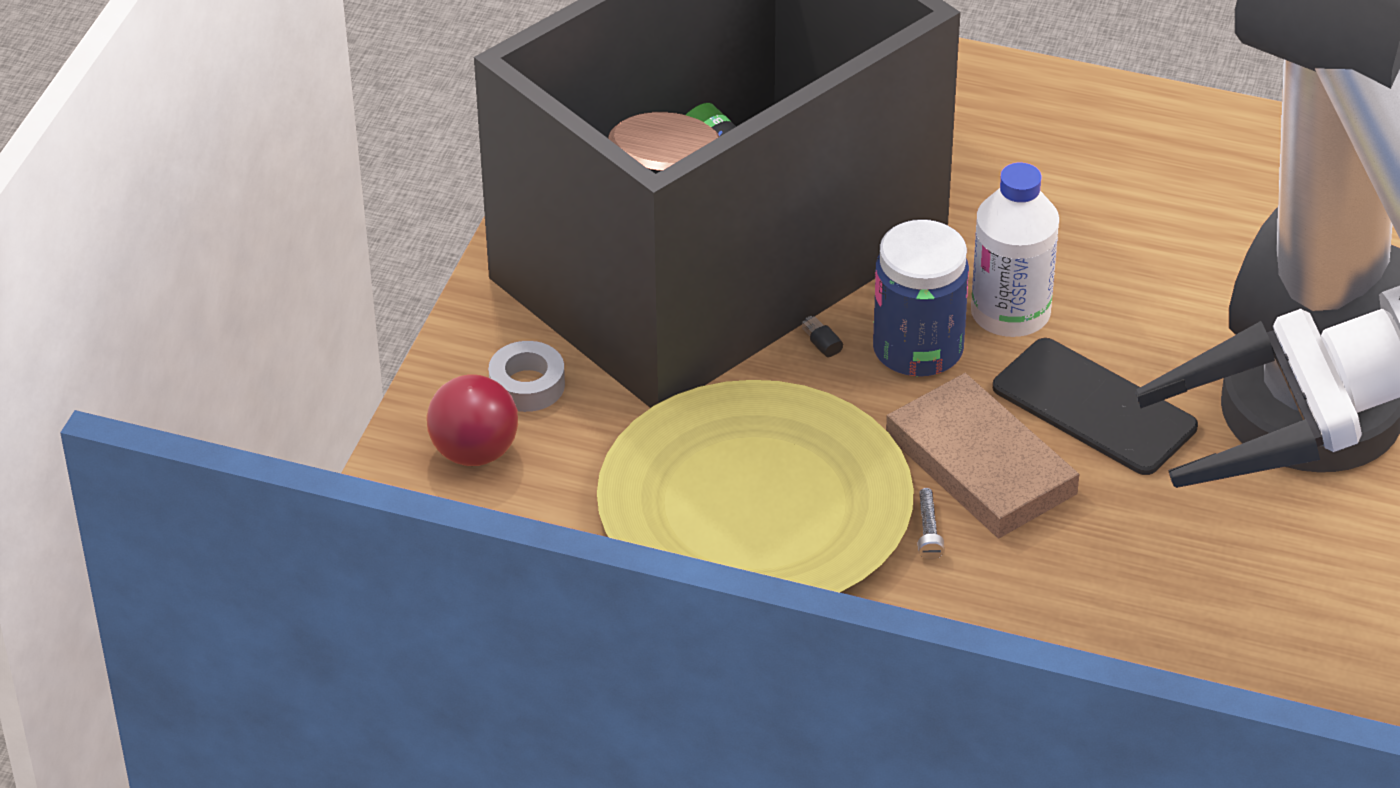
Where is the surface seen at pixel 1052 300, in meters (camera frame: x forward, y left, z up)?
(2.660, -0.270, 0.072)

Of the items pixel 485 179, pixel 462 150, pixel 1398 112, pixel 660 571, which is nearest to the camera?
pixel 660 571

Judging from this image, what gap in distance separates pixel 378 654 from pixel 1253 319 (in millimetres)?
727

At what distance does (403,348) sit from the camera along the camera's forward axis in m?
3.711

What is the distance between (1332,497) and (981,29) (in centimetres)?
165.9

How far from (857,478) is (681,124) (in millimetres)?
296

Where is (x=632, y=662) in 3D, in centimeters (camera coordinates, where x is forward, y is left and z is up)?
(203.5, 4.0, -15.7)

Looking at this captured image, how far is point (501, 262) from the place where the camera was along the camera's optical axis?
8.704 feet

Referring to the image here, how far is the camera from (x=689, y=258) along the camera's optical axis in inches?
98.18

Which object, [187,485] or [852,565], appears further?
[852,565]

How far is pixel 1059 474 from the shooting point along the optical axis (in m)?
2.498

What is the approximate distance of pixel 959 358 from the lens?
2.606 metres

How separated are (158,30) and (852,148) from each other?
570 millimetres

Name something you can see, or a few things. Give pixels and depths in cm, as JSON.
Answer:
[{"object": "plate", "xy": [760, 482], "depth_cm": 252.0}]

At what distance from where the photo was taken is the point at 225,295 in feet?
9.782

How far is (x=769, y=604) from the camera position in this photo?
1960 millimetres

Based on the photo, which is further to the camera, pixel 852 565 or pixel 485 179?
pixel 485 179

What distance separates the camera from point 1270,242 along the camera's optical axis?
2.466 metres
